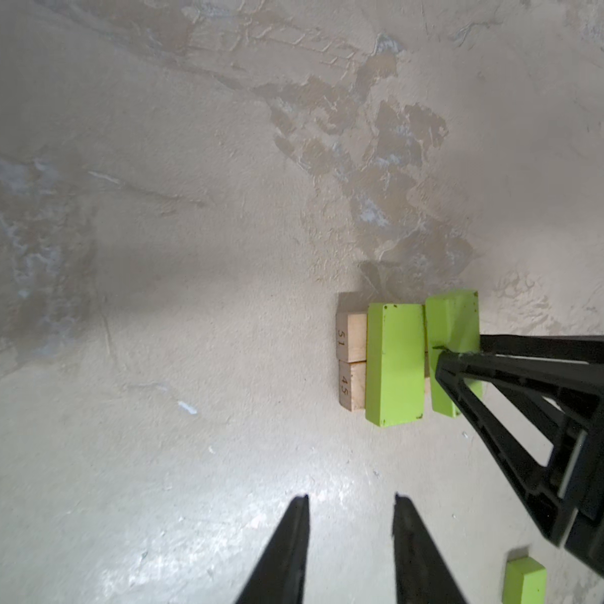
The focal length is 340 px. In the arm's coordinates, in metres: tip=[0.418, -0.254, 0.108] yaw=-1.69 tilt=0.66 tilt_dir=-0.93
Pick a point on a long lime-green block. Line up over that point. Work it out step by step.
Long lime-green block: pixel (520, 571)
Where the gripper would land: (260, 394)
Offset right in the image ≈ 0.196 m
Offset up in the image ≈ -0.158 m
Image right, in the arm's axes = (cos(yaw), sin(yaw)) = (cos(-1.69), sin(-1.69)) = (-0.119, -0.993)
Image up, in the arm's axes = (-sin(yaw), cos(yaw)) = (0.993, -0.119)
Move = offset right * image right + offset up * image up = 0.196 * (-0.119, -0.993) + (-0.158) * (0.993, -0.119) = (-0.180, -0.176) m
Goal = tip + move = (0.418, -0.254) + (-0.180, -0.176) = (0.238, -0.430) m
Distance to move = sqrt((-0.180)^2 + (-0.176)^2) = 0.252 m
Lined up before the move (within 0.02 m)? 0.252 >= 0.02, so no
